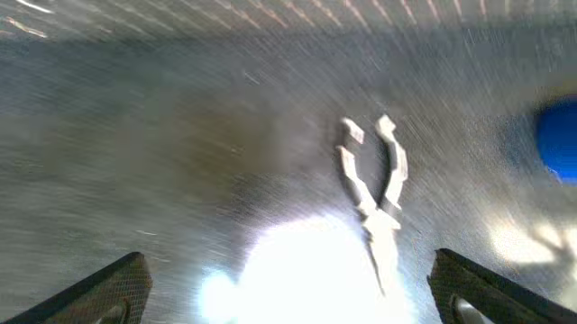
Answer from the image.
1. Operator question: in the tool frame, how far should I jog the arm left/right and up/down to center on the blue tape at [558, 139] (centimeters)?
right: 25.1 cm, down: 3.0 cm
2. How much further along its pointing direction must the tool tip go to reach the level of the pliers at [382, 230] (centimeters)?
14.8 cm
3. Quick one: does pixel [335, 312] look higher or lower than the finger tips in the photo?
lower
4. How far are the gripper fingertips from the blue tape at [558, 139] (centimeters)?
32.4 cm
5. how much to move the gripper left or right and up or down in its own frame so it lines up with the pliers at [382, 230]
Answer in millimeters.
right: 83 mm, down: 102 mm
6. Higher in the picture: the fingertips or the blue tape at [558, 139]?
the blue tape at [558, 139]
